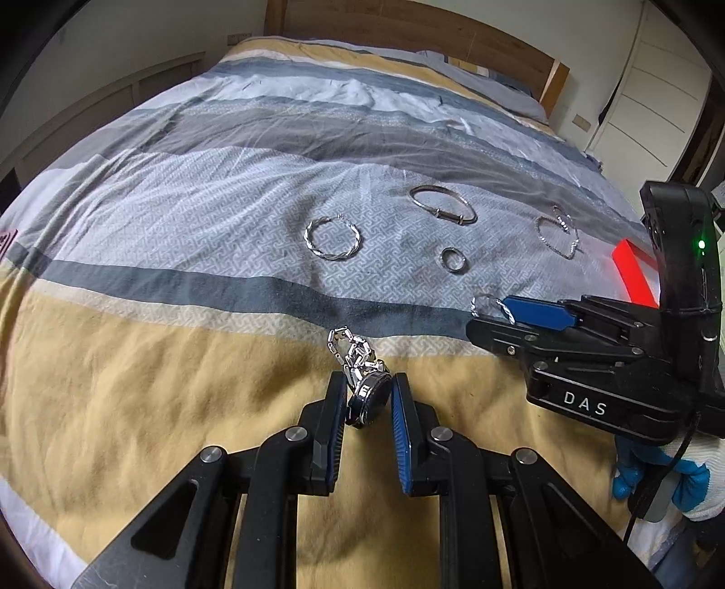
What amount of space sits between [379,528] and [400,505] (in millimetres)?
15

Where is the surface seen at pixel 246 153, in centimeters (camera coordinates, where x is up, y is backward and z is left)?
(16.7, -24.6, 13.1)

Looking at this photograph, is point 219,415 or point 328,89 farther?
point 328,89

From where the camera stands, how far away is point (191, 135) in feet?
0.868

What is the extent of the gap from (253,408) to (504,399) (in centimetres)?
13.8

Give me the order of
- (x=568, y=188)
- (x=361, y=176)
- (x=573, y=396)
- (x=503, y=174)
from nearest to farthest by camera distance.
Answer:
1. (x=573, y=396)
2. (x=361, y=176)
3. (x=503, y=174)
4. (x=568, y=188)

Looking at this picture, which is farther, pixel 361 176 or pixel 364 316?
pixel 361 176

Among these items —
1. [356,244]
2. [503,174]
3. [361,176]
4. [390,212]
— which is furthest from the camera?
[503,174]

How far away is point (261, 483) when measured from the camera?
55 millimetres

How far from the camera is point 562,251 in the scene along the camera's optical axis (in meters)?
0.267

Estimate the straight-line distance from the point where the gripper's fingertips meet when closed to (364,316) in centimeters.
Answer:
4.6

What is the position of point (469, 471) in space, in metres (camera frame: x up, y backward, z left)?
(-0.043, -0.061, -0.026)

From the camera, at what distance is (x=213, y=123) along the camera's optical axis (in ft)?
0.962

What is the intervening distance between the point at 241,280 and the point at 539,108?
174.7 centimetres

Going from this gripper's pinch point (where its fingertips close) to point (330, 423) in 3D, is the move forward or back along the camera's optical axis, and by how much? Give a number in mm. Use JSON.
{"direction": "back", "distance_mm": 46}

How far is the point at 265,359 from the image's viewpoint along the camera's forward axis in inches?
5.18

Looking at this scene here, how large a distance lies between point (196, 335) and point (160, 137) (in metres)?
0.351

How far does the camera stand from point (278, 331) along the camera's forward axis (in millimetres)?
142

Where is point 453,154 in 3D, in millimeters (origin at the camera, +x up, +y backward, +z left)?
(221, -343, -122)

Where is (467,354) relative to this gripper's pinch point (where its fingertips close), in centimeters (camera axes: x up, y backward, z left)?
(0.7, -3.1, -6.1)

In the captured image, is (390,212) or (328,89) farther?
(328,89)

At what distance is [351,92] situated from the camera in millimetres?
486

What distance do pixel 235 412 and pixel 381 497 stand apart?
7.8cm

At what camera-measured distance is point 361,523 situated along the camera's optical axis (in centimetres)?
9.7

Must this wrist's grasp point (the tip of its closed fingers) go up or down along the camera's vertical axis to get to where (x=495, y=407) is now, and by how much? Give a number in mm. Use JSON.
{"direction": "down", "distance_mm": 22}

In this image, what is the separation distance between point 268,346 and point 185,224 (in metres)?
0.126

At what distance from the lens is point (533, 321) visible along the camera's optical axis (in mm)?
176
